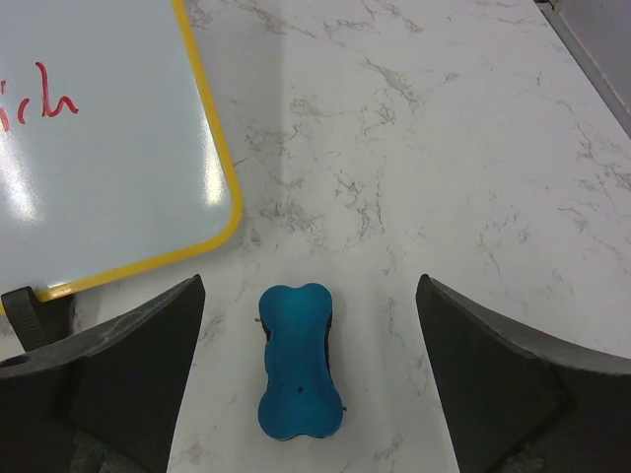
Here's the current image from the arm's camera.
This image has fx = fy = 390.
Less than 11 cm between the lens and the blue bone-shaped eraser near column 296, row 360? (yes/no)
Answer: No
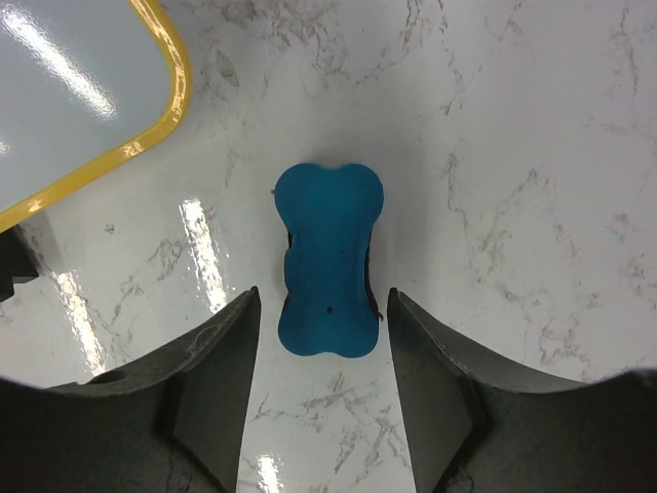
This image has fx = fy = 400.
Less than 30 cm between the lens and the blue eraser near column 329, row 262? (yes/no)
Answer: Yes
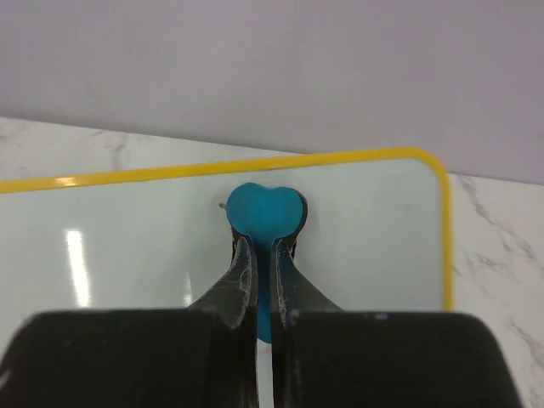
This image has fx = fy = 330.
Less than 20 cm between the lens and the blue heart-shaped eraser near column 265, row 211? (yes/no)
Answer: Yes
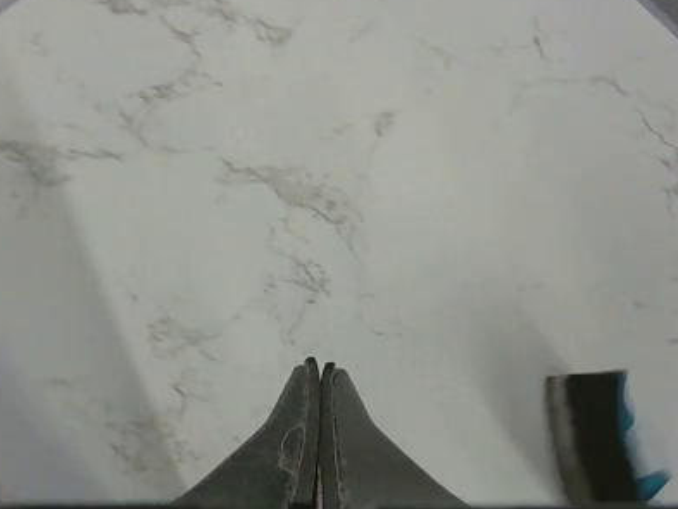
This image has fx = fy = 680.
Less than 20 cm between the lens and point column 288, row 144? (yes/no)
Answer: No
